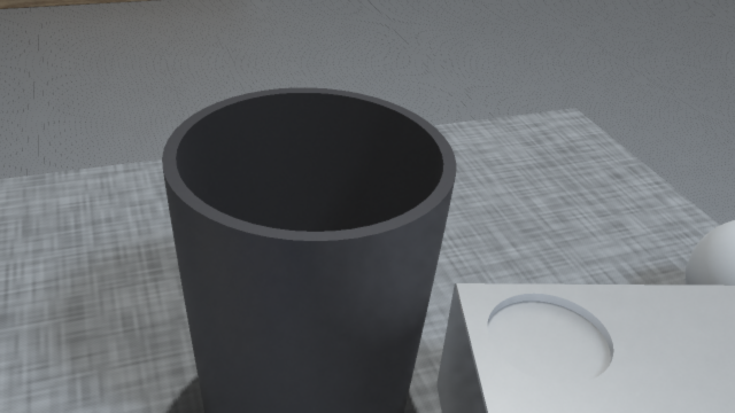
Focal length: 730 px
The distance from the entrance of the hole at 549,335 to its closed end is 0.4cm.
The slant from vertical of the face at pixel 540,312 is 90°.
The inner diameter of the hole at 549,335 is 4.2cm.
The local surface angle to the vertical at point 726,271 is 28°.
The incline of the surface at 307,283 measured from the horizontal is 88°.
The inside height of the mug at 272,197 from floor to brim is 10.8cm.
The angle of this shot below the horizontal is 35°.
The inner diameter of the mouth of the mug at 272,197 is 8.2cm.
